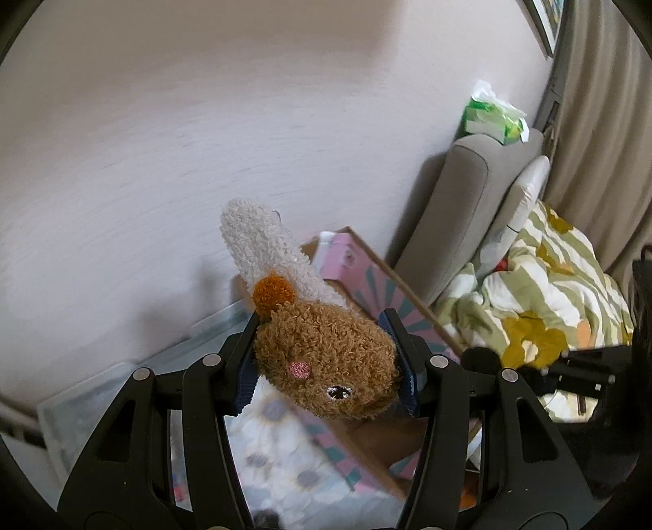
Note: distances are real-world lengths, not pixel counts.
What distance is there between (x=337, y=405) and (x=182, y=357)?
0.303m

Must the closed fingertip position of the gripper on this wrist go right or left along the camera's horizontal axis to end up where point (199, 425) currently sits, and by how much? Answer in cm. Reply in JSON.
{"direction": "left", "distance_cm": 3.3}

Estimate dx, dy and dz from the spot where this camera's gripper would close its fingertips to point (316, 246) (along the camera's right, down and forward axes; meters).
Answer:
(-0.014, -0.046, 0.206)

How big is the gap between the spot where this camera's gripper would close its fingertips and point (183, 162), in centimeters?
16.5

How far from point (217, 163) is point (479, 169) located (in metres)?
0.408

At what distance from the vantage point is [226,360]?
7.9 centimetres

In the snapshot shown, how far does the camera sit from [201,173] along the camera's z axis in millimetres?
188

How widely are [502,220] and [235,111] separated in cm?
68.5

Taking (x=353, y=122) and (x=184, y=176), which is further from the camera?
(x=353, y=122)

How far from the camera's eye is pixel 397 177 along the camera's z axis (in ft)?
1.250

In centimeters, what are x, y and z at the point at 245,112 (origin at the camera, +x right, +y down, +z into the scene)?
(-6.7, -11.8, 17.6)

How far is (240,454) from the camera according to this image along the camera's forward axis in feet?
0.714

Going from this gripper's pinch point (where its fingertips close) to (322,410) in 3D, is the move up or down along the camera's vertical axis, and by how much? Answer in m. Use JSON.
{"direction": "down", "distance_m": 0.022}

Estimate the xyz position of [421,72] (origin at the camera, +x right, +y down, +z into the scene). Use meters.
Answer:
(0.130, -0.249, 0.257)

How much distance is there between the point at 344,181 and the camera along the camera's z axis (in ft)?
1.011

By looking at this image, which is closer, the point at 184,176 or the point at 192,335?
the point at 184,176

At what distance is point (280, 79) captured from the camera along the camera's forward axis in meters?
0.172

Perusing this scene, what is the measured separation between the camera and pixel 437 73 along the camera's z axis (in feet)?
0.903

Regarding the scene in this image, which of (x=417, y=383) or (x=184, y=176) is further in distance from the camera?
(x=184, y=176)

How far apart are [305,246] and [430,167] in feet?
0.973

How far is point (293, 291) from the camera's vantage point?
4.39 inches

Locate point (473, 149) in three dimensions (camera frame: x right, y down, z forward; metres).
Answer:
(0.265, -0.191, 0.369)

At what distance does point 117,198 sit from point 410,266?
58.0 centimetres

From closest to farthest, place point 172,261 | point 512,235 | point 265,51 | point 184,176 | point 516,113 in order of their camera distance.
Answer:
1. point 265,51
2. point 184,176
3. point 172,261
4. point 516,113
5. point 512,235

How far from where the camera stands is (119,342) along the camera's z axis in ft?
0.799

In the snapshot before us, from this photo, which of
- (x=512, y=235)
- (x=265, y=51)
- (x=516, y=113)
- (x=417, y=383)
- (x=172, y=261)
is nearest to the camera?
(x=417, y=383)

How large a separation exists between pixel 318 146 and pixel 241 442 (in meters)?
0.353
